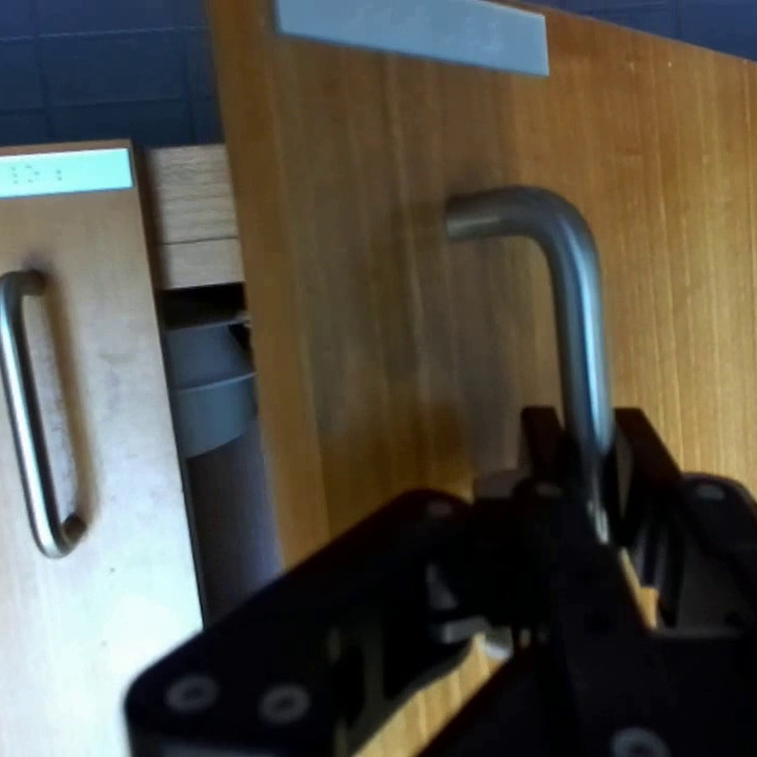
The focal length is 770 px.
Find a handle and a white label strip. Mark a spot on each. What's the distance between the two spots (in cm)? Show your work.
Handle: pixel (21, 285), depth ~ 27.0 cm
White label strip: pixel (35, 175), depth ~ 28.7 cm
Gap in the image plane ~ 4.3 cm
Depth gap = 28.7 - 27.0 = 1.7 cm
Straight-line distance = sqrt(gap in the image plane**2 + depth gap**2) = sqrt(4.3**2 + 1.7**2) = 4.6 cm
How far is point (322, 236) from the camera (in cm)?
13.9
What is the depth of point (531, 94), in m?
0.18
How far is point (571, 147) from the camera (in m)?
0.20
